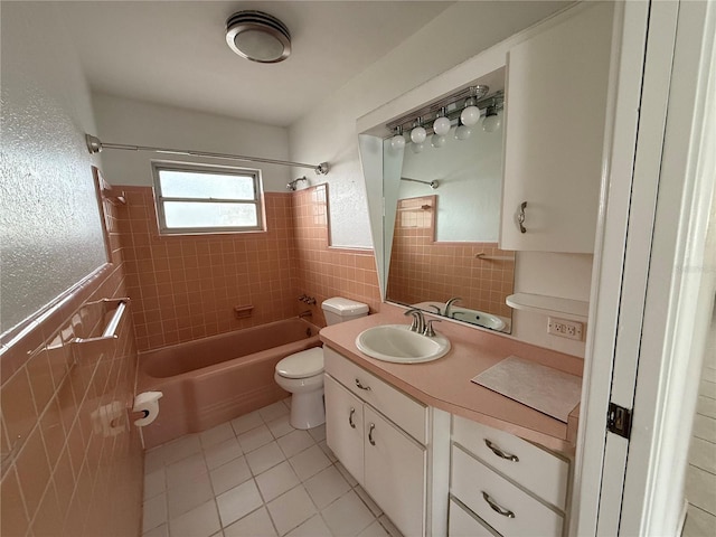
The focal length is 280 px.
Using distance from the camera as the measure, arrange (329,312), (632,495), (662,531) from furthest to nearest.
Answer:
(329,312), (662,531), (632,495)

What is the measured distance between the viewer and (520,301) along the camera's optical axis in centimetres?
112

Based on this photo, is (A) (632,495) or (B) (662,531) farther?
(B) (662,531)

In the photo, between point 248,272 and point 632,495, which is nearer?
point 632,495

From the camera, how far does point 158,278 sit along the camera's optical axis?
97.8 inches

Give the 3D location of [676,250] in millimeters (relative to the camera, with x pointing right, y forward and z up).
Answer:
(616, 536, 36)

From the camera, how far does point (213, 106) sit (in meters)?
2.39

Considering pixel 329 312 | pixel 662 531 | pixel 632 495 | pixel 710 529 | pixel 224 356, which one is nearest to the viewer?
pixel 632 495

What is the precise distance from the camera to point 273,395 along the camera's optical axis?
2.41 metres

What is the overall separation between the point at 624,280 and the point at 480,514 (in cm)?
102

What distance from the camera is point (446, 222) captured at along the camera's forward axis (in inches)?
60.7

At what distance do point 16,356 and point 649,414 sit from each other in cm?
118

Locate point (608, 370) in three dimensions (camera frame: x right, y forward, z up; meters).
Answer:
(0.57, 0.63, -0.23)

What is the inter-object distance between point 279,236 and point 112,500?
239 centimetres

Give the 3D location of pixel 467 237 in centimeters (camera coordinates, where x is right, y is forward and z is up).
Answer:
(57, 145, 16)

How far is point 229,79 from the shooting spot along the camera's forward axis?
77.8 inches

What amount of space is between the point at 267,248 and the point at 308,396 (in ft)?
5.25

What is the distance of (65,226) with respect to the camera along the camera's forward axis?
863 millimetres

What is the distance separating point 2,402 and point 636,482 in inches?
46.6

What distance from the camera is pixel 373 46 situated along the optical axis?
165cm

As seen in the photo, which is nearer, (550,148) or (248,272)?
(550,148)

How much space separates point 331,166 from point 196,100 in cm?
122

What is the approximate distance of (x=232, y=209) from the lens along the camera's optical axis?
2.88m
